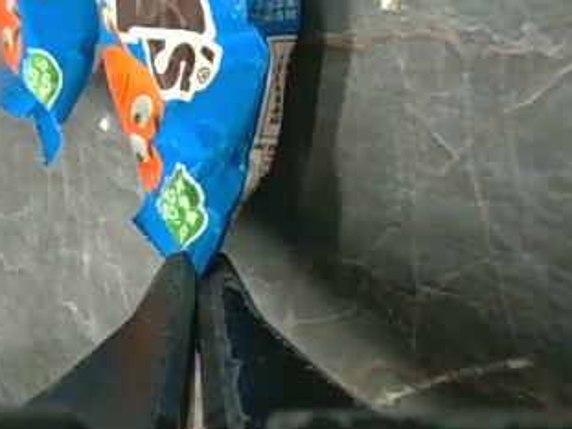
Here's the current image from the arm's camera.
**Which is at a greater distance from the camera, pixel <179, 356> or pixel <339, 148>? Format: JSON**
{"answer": "pixel <339, 148>"}

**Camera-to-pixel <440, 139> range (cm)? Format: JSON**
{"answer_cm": 11.9}

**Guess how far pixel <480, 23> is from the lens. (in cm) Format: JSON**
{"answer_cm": 11.1}

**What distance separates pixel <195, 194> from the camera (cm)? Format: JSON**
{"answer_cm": 13.7}

